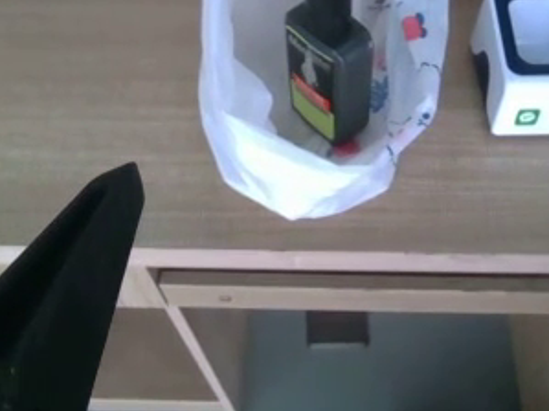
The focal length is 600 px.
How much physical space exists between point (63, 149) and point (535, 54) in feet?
1.254

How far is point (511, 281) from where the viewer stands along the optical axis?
19.18 inches

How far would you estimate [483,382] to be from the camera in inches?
42.82

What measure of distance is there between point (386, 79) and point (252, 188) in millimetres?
156

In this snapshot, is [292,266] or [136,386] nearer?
[292,266]

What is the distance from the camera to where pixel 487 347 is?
1.120 meters

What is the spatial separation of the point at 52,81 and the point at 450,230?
1.196 feet

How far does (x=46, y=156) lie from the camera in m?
0.500

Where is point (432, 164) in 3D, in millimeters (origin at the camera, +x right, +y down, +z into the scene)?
(127, -32, 476)

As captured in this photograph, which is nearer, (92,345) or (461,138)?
(92,345)

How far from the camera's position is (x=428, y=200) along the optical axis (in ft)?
1.499

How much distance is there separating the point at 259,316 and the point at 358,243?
2.539 ft

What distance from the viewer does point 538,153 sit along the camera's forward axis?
476mm

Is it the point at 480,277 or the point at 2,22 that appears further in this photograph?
the point at 2,22

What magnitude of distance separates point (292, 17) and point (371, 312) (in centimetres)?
83.8

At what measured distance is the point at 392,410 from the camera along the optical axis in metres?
1.072

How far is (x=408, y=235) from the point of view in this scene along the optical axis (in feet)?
1.445

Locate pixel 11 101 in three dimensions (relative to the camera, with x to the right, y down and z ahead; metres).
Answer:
(-0.224, -0.089, 0.535)

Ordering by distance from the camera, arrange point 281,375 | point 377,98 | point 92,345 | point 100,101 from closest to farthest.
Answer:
point 92,345 → point 377,98 → point 100,101 → point 281,375

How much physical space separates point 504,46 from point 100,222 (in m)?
0.424

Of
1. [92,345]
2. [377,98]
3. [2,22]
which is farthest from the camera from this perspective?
[2,22]

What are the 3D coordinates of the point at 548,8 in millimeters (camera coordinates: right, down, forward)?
(222, -159, 473)

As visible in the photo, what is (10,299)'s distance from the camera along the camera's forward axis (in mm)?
92
